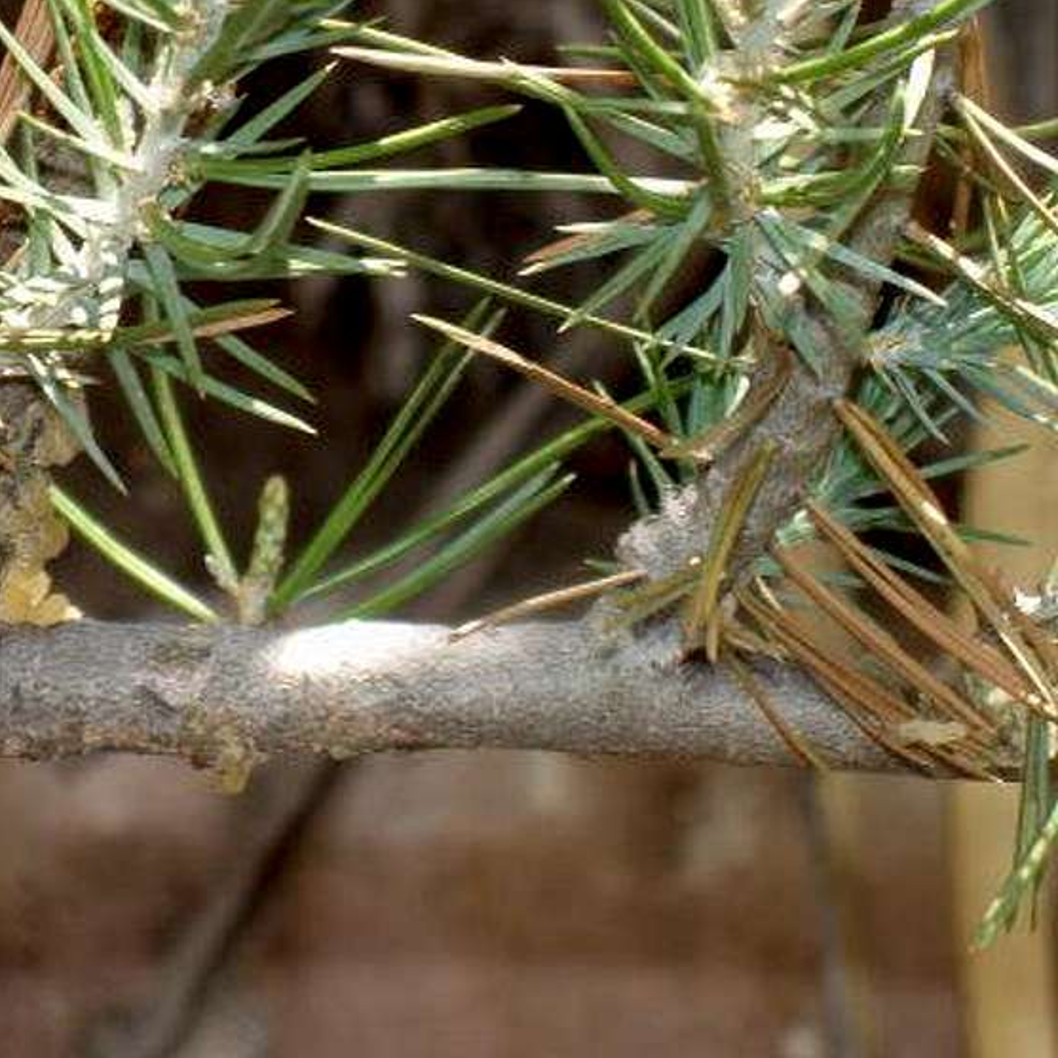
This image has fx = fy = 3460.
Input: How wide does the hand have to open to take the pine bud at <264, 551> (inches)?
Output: About 0.1 inches
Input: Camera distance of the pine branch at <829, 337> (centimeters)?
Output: About 26.6 centimeters
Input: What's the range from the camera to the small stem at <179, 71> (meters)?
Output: About 0.260 meters
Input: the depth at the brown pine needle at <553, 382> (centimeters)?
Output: About 28.0 centimeters
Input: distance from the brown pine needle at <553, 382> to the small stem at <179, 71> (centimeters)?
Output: About 4.4 centimeters
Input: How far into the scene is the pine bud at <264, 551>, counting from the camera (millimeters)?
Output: About 291 millimeters
